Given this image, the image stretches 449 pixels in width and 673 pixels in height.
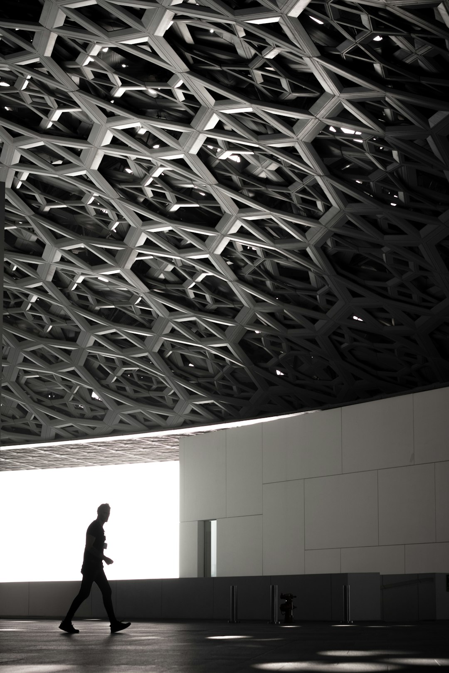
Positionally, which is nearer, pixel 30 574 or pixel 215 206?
pixel 215 206

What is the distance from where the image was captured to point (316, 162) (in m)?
20.1

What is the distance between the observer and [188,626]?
14.4 m

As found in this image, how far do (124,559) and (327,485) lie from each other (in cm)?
2410

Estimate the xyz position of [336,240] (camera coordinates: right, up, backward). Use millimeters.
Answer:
(3629, 3106, -23359)

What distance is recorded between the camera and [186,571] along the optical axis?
29.3 metres

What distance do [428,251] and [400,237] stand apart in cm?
95

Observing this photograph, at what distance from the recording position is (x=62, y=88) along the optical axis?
63.1ft

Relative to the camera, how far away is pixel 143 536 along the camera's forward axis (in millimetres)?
45031

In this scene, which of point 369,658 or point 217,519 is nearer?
point 369,658

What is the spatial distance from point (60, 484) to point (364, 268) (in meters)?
31.6

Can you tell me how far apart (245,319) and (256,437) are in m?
4.79

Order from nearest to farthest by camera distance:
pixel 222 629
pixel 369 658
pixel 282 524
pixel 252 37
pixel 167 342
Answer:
pixel 369 658, pixel 222 629, pixel 252 37, pixel 282 524, pixel 167 342

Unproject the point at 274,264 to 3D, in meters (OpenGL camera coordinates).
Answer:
(1.81, 2.61, -26.20)

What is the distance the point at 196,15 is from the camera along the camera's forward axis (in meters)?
16.0

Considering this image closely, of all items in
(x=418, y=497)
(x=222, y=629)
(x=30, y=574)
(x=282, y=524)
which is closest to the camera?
(x=222, y=629)

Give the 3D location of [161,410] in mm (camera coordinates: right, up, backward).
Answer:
(-3135, -3694, -36031)

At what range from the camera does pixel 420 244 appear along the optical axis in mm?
22031

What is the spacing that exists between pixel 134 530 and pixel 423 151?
3376cm

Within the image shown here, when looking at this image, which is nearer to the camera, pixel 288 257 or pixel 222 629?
pixel 222 629

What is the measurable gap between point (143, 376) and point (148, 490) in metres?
14.2

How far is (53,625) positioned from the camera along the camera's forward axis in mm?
16156

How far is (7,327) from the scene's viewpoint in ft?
111
